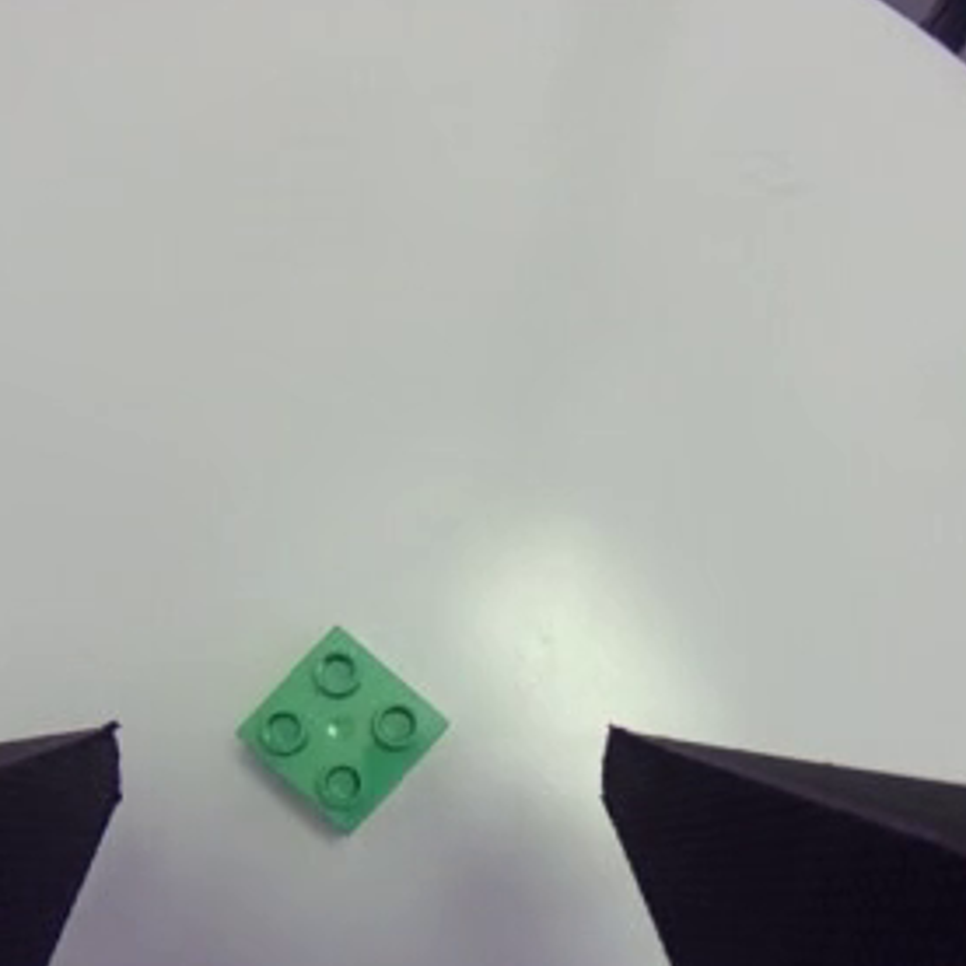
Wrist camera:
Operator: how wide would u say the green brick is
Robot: 1.2 inches
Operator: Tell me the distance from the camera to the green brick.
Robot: 6.2 inches
